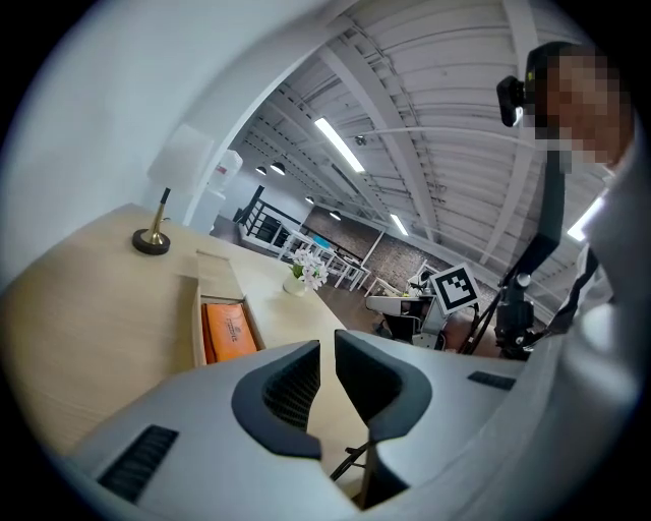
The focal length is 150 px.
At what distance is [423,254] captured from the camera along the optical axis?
4.14 metres

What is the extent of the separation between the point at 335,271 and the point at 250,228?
2.31 m

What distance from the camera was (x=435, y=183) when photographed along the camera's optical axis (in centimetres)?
231.5

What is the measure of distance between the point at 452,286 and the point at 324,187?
196.93 inches

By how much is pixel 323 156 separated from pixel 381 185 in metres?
1.71

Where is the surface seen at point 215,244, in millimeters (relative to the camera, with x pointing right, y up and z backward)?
(-521, 63, -621)

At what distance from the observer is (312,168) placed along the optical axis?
4.39 metres

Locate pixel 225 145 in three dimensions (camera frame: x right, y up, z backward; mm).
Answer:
(-746, 833, -848)

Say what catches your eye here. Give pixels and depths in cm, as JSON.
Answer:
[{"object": "pack", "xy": [229, 331], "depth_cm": 22.7}]

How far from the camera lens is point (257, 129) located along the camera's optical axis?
10.694 ft

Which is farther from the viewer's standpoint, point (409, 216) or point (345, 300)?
point (409, 216)

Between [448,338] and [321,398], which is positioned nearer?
[448,338]

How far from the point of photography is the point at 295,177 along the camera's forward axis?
15.720ft

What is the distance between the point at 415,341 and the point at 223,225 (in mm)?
4007

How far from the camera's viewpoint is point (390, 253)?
455.4 cm

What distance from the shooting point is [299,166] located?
14.548ft

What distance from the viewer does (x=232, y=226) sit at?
11.429ft

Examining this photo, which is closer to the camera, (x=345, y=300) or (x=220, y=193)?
(x=220, y=193)
